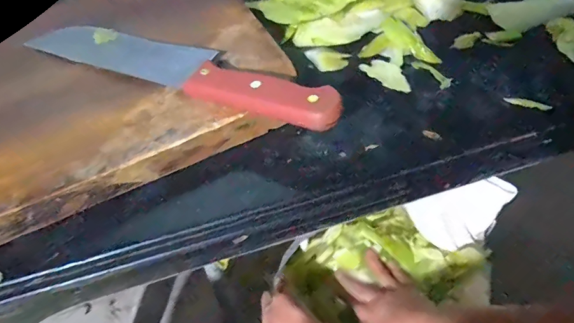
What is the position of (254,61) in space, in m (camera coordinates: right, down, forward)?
(-0.025, -0.077, 0.299)

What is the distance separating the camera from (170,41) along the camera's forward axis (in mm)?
320

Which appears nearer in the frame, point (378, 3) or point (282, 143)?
point (282, 143)

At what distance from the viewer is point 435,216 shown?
0.55 m

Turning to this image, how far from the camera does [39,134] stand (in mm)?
268

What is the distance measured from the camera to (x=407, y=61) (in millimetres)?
322

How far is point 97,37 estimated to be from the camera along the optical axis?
33.3 cm

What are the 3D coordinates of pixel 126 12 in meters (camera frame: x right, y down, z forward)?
(-0.152, -0.141, 0.365)

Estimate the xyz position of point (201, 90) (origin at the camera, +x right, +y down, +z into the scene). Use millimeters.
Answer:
(-60, -50, 269)

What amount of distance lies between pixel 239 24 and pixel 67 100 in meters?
0.15

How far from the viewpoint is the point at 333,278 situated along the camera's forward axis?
0.54m

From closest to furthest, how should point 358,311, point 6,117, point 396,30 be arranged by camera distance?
point 6,117, point 396,30, point 358,311

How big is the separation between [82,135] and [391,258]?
1.438 feet

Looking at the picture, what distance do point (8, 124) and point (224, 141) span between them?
0.16 meters

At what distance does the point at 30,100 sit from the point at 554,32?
42.4 centimetres

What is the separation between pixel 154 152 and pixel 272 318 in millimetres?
293

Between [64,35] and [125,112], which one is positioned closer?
[125,112]

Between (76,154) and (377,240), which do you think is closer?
(76,154)

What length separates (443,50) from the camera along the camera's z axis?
32.9 centimetres

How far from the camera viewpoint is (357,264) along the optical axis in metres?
0.55

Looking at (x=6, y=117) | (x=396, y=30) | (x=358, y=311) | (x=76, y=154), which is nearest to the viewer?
(x=76, y=154)

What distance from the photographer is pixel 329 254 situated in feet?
1.85

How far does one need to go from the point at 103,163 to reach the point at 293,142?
0.434 feet
